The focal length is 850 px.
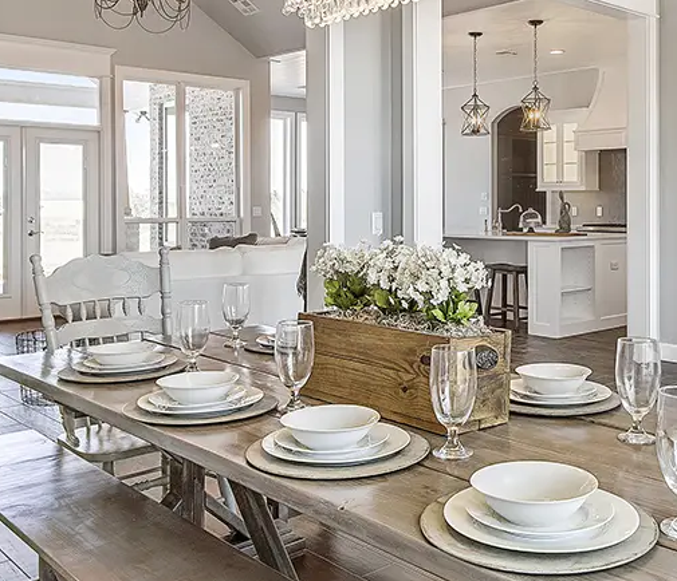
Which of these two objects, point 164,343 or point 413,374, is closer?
point 413,374

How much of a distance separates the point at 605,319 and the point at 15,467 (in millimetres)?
5951

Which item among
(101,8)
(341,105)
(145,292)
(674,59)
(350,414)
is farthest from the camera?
(101,8)

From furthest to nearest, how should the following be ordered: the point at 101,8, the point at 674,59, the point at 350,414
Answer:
the point at 101,8
the point at 674,59
the point at 350,414

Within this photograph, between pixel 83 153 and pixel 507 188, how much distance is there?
17.2 ft

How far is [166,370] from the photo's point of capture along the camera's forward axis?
2342 mm

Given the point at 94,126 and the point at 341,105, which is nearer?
the point at 341,105

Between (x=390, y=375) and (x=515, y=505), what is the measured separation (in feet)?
2.14

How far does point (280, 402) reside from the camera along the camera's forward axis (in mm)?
1984

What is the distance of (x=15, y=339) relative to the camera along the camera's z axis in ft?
26.6

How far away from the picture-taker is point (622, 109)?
8972 millimetres

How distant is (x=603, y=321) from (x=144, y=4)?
4.87m

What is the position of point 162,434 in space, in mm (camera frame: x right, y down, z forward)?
(-344, 288, 1787)

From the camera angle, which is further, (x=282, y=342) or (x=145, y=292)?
(x=145, y=292)

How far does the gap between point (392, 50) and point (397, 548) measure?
3.63m

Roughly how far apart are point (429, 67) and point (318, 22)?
1.80 meters

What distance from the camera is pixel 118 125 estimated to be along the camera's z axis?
996 centimetres

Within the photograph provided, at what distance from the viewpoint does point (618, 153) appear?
400 inches

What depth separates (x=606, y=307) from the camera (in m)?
7.45

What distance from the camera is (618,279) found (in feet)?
24.8

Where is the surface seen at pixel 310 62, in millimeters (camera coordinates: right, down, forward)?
(-135, -1177, 4373)

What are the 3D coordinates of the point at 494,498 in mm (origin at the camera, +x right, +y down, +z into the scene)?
(217, 288, 1165)

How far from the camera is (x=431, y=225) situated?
14.5 feet
